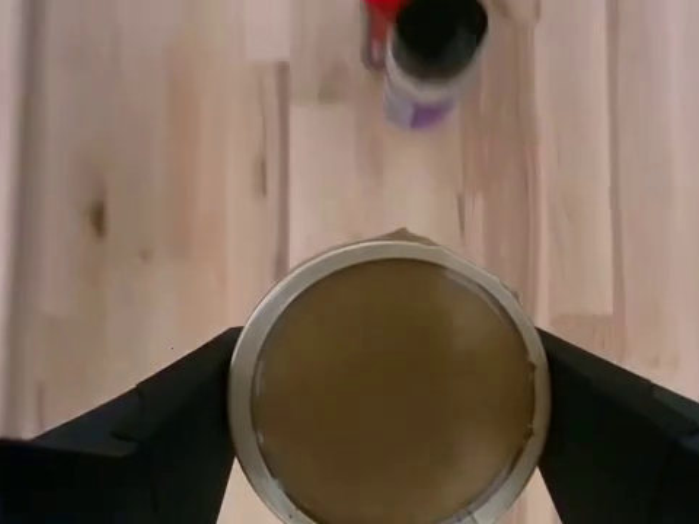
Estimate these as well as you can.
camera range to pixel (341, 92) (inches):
13.1
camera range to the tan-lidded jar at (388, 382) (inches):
3.3
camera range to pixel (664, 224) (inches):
12.9
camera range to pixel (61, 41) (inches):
13.3
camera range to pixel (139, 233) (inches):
13.0
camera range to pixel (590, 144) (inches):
13.0
